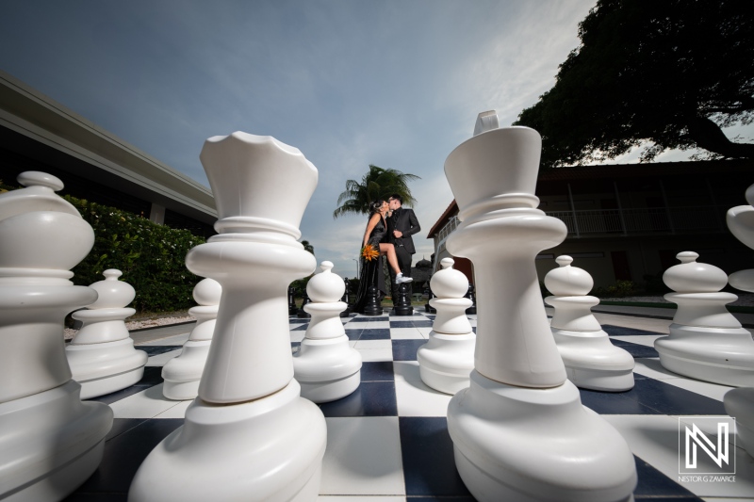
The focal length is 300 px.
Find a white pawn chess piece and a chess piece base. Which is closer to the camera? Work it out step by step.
White pawn chess piece: at (325, 343), depth ≈ 77.6 cm
Chess piece base: at (239, 453), depth ≈ 46.6 cm
Depths: 46.6 < 77.6
Closer to the camera: chess piece base
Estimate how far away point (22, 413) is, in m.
0.500
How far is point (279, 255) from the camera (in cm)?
50.6
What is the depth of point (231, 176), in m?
0.532
